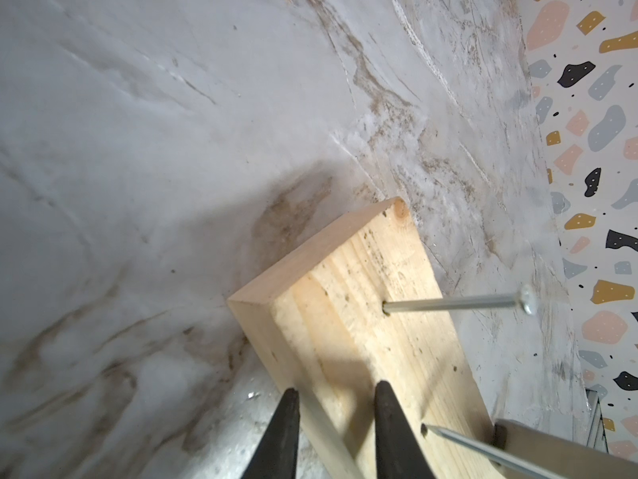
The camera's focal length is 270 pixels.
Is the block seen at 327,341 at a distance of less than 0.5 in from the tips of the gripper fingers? Nope
